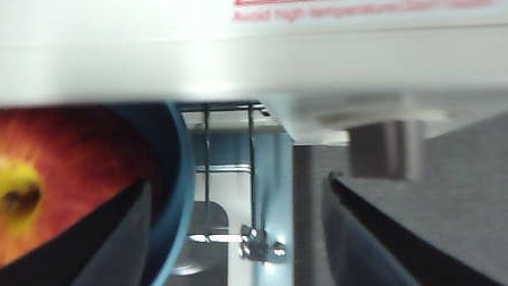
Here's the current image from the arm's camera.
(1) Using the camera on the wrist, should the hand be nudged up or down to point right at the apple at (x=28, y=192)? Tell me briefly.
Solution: Should be down.
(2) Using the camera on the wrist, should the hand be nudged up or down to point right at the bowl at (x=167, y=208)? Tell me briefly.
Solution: Should be down.
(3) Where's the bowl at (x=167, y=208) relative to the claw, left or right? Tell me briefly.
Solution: Left, that's it.
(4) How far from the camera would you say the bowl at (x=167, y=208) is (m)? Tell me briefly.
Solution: The depth is 0.186 m.
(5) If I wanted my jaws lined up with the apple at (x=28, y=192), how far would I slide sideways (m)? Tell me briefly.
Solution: Roughly 0.069 m to the left.
